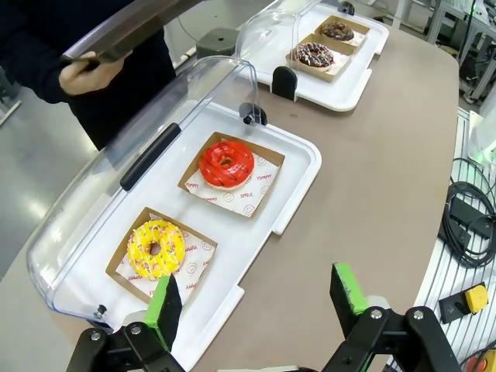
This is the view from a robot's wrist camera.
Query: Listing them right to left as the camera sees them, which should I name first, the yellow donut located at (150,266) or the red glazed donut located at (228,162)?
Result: the red glazed donut
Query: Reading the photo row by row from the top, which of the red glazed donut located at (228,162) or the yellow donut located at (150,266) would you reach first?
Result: the red glazed donut
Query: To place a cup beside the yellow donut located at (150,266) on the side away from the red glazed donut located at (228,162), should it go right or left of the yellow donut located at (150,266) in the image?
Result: left
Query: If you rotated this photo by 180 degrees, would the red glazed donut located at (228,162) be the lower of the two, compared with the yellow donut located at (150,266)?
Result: yes
